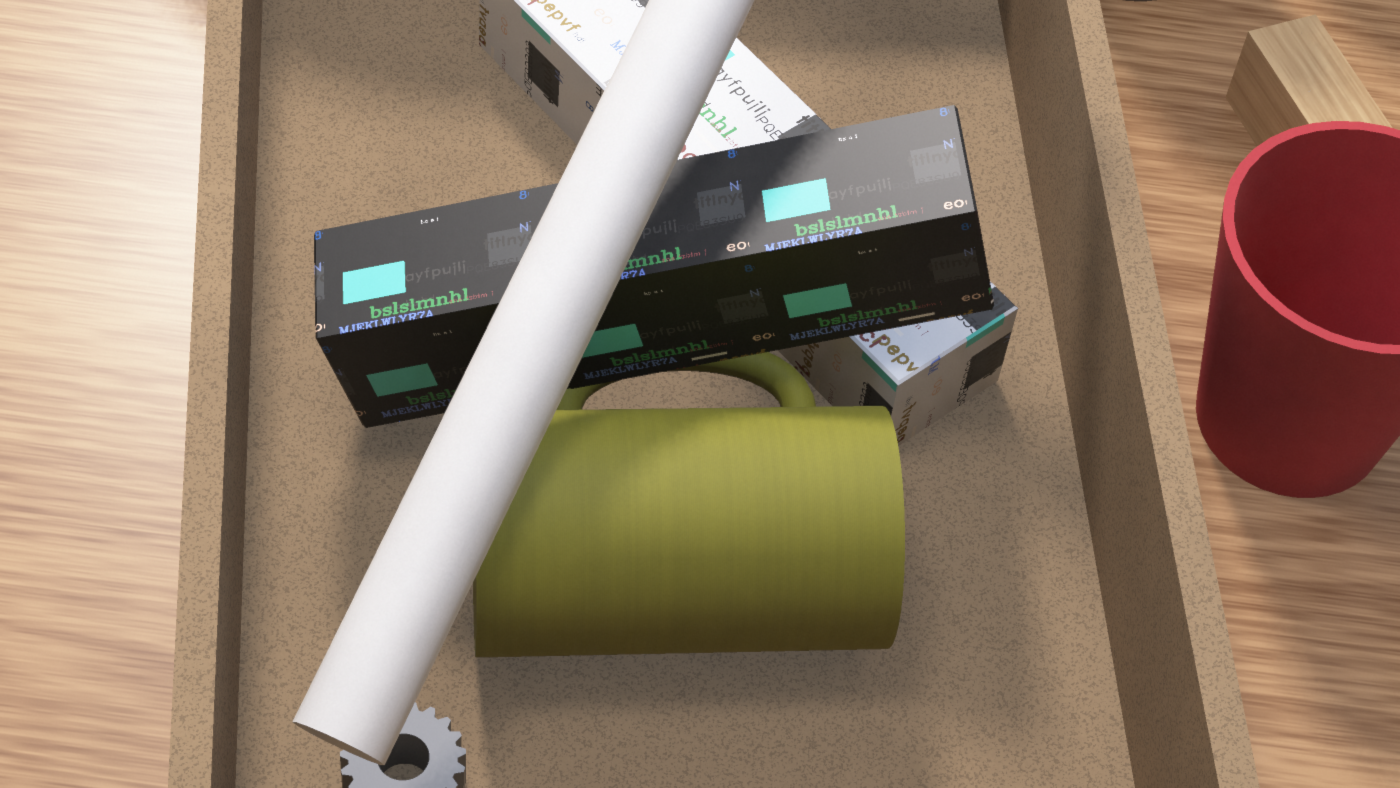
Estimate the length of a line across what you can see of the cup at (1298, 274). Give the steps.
Physical span ≈ 10.9 cm
Edges: (1298, 127), (1298, 497)
Apparent span = 497 - 127 = 370 px
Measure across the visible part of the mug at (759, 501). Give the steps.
Physical span ≈ 10.2 cm
Edges: (509, 507), (903, 499)
Apparent span = √((903 - 509)² + (507 - 499)²) = 394 px
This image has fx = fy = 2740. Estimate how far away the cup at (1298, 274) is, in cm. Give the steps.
Depth = focal length × physical span / apparent span = 2740 × 10.9 / 370 = 80.7 cm
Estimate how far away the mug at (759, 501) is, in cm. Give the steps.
Depth = focal length × physical span / apparent span = 2740 × 10.2 / 394 = 70.9 cm
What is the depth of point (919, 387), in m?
0.778
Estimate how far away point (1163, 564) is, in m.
0.708
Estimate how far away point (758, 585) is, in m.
0.709
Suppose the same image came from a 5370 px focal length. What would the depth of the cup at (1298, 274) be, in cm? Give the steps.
Depth = focal length × physical span / apparent span = 5370 × 10.9 / 370 = 158.2 cm
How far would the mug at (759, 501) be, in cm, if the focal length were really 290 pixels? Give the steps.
Depth = focal length × physical span / apparent span = 290 × 10.2 / 394 = 7.5 cm
